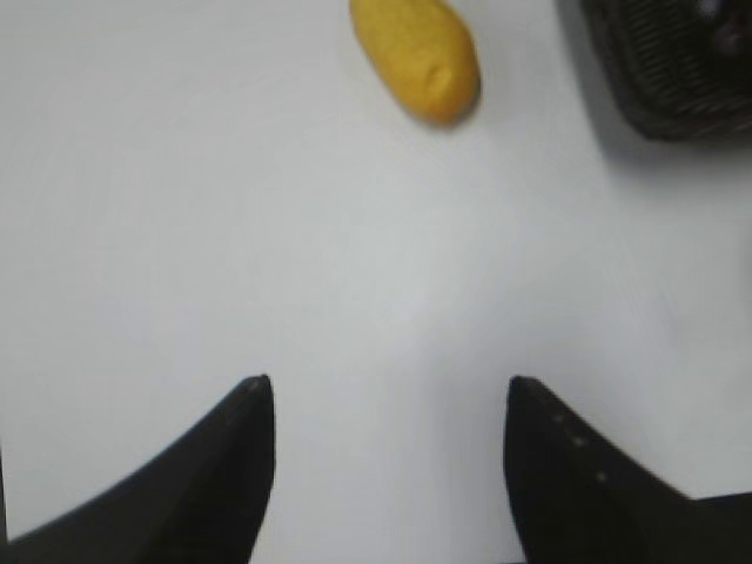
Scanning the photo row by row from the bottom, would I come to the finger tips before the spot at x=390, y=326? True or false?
True.
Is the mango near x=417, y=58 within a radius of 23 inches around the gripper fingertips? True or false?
True.
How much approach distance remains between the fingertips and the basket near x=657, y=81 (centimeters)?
Roughly 21.7 centimeters.
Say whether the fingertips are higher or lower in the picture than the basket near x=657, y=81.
The fingertips are lower in the picture.
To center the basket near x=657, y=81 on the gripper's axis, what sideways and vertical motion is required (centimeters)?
The gripper should go 14.3 centimeters to the right and 5.2 centimeters up.
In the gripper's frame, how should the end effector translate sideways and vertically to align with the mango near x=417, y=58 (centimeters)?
The in-plane displacement from the gripper axis to the mango near x=417, y=58 amounts to 2.0 centimeters to the right and 6.3 centimeters up.
